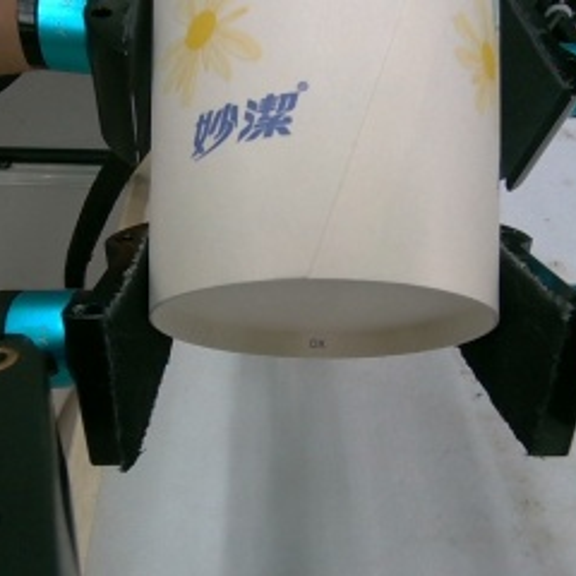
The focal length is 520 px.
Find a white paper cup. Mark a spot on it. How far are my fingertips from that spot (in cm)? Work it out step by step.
Where the fingertips would meet: pixel (311, 317), depth ≈ 11.2 cm
White paper cup: pixel (325, 150), depth ≈ 6.9 cm
Ahead = object depth - fingertip depth = 6.9 - 11.2 = -4.3 cm
Right of the fingertips ≈ -0.2 cm
Down from the fingertips ≈ -2.5 cm
Straight-line distance = √(ahead² + right² + down²) = √((-4.3)² + (-0.2)² + (-2.5)²) = 5.0 cm
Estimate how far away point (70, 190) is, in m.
1.384
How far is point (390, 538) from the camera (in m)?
0.167
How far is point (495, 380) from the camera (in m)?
0.095
